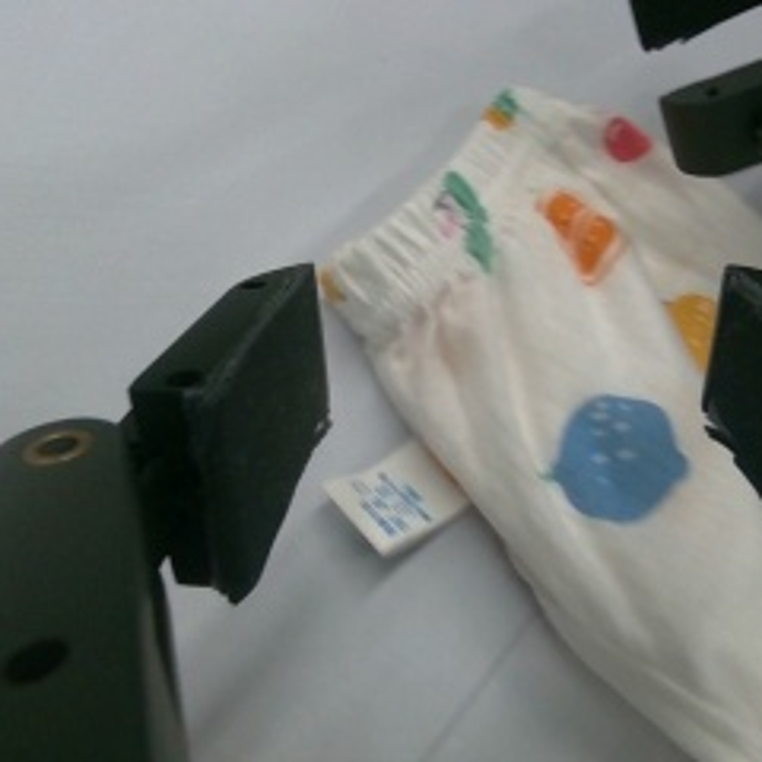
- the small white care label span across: 0.9 in
